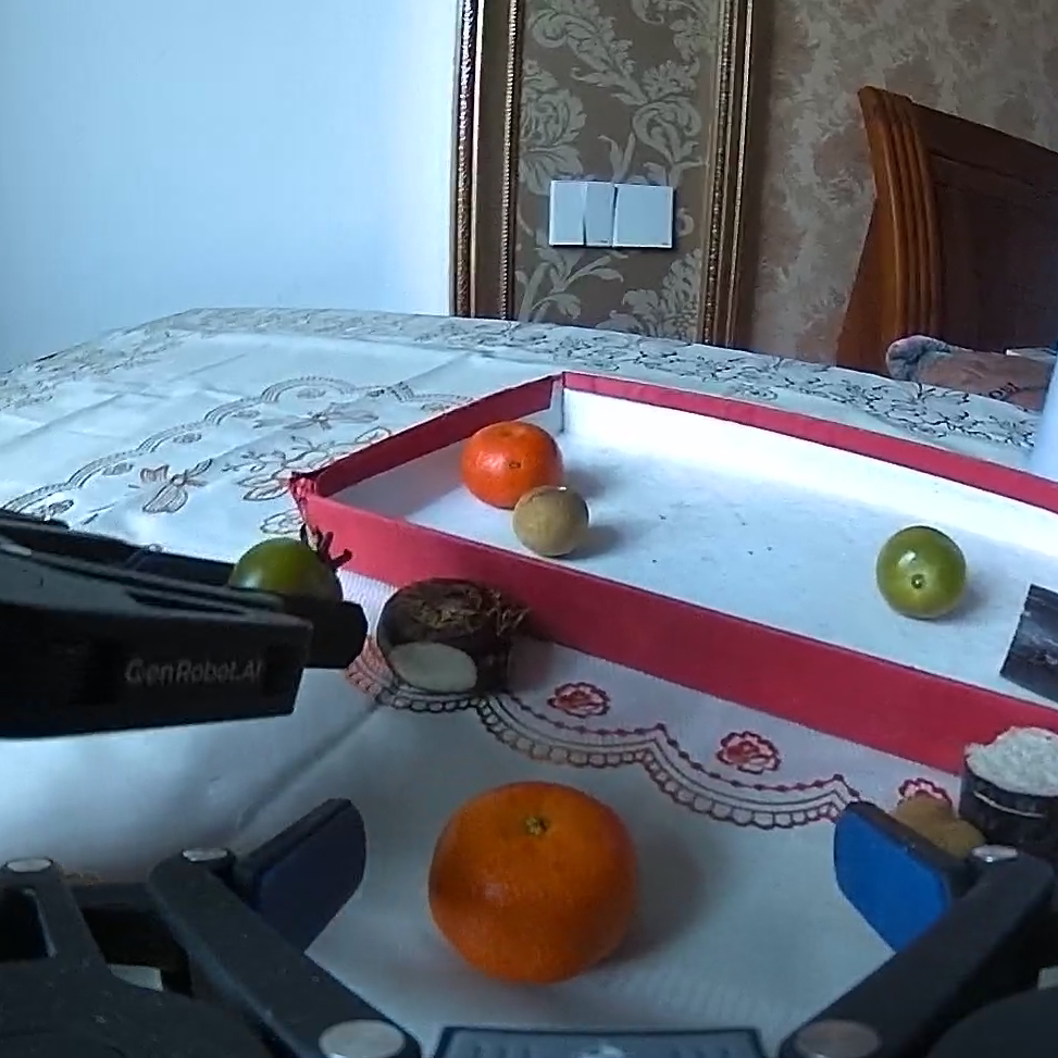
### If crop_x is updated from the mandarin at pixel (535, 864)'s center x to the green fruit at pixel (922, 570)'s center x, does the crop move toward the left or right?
Right.

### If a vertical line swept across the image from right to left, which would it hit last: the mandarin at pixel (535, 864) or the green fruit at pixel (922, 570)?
The mandarin.

